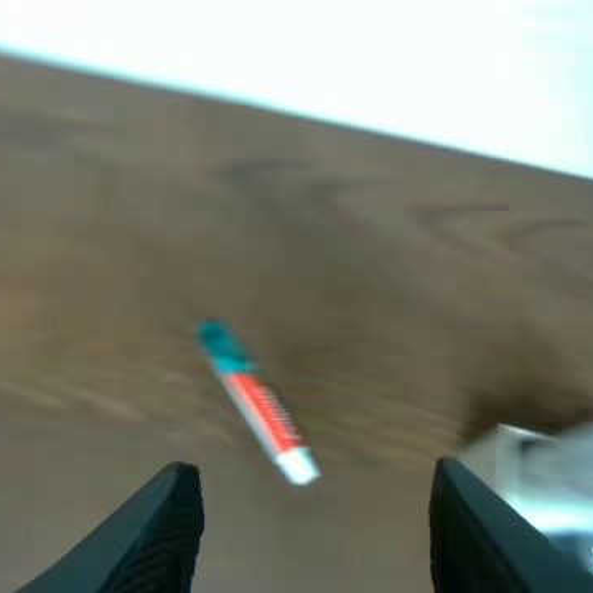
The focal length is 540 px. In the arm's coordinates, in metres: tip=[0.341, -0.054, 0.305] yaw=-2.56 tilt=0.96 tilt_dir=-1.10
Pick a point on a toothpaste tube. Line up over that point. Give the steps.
Toothpaste tube: pixel (259, 406)
Spot straight below the gripper: (228, 560)
Error right in the image: about 0.016 m
Error up in the image: about 0.110 m
Image right, in the arm's axes = (cos(yaw), sin(yaw)) = (cos(-2.56), sin(-2.56)) = (-0.836, -0.549)
Image up, in the arm's axes = (-sin(yaw), cos(yaw)) = (0.549, -0.836)
Move = error right * image right + error up * image up = 0.016 * (-0.836, -0.549) + 0.110 * (0.549, -0.836) = (0.047, -0.101) m
Goal = tip + move = (0.341, -0.054) + (0.047, -0.101) = (0.388, -0.155) m
Distance to move = sqrt(0.047^2 + (-0.101)^2) = 0.111 m
Lined up to begin with (within 0.02 m)? 0.111 >= 0.02, so no
